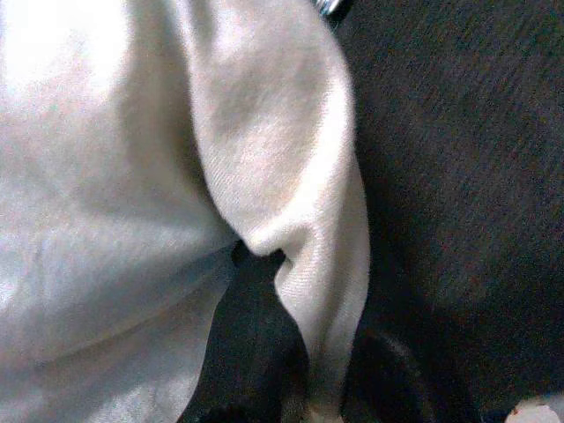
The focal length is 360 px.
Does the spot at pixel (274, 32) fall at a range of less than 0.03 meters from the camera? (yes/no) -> No
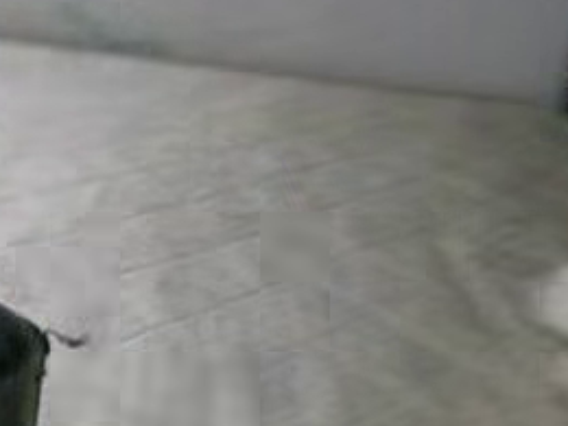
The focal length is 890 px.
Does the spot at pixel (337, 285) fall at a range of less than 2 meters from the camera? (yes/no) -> Yes
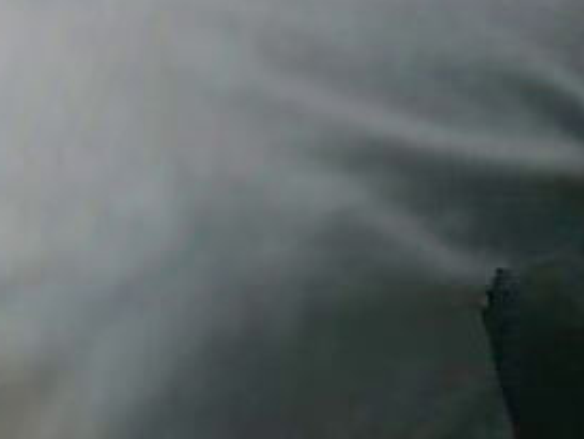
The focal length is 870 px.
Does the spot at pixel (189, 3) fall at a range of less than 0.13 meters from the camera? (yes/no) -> No
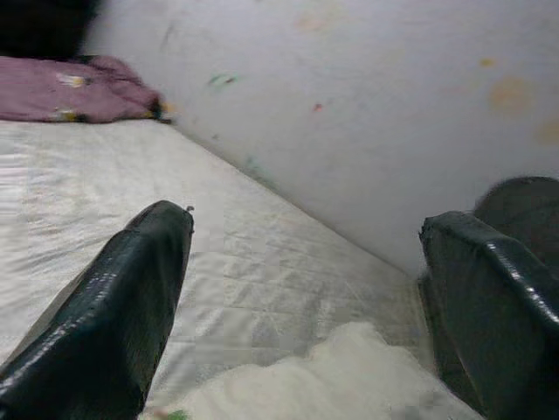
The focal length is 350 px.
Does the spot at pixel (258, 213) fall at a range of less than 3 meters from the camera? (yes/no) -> Yes
